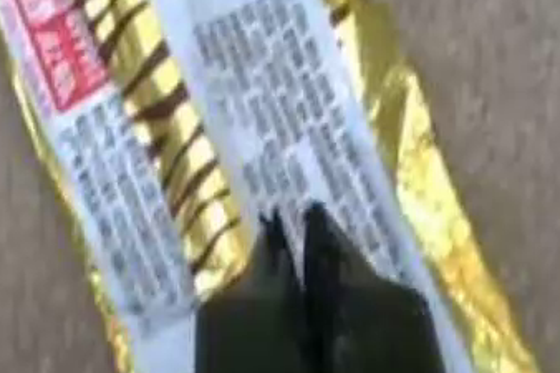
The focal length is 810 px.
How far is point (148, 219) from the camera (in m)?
0.163
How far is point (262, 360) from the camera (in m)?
0.110
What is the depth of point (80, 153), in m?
0.166
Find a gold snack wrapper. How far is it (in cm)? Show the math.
Position in the image: (214, 78)
Opposite edges: (80, 248), (424, 101)
Apparent size = √((424 − 80)² + (248 − 101)²) = 374 px
True size ≈ 7.4 cm
Distance from the camera = focal length × true size / apparent size = 810 × 7.4 / 374 = 16.0 cm
